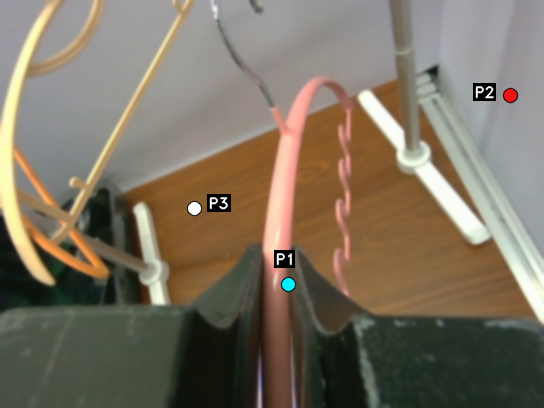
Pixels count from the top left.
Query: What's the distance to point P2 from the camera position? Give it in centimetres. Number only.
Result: 46.2
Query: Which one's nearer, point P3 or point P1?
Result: point P1
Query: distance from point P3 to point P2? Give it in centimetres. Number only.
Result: 61.5
